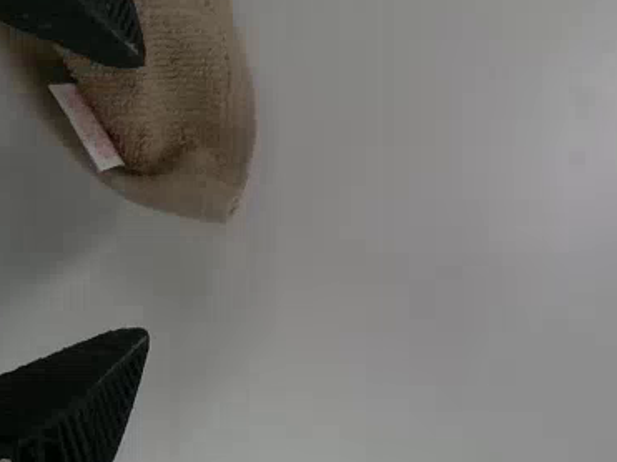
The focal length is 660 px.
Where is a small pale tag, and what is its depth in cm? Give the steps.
Pixel: (85, 125)
Edge pixels: (61, 83), (111, 168)
Apparent size = sqrt((111 - 61)^2 + (168 - 83)^2) = 99 px
True size: about 3.0 cm
Depth = focal length * true size / apparent size = 660 * 3.0 / 99 = 20.0 cm
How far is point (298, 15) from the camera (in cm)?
24.2
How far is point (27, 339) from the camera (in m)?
0.195
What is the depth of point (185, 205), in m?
0.220
